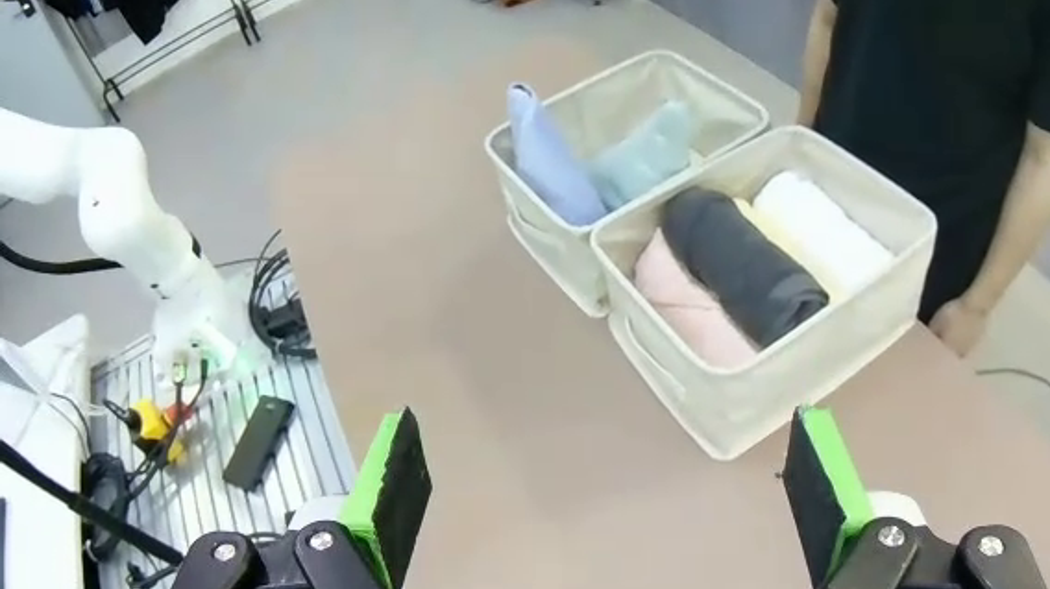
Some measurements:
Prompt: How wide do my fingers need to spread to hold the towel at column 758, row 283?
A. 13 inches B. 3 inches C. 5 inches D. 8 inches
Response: B.

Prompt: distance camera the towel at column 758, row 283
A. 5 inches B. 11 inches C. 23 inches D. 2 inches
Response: C.

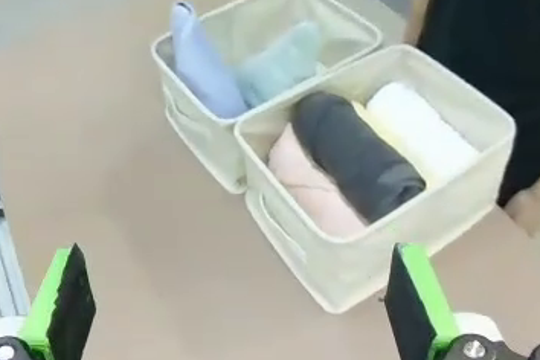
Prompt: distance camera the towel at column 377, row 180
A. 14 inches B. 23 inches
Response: B.

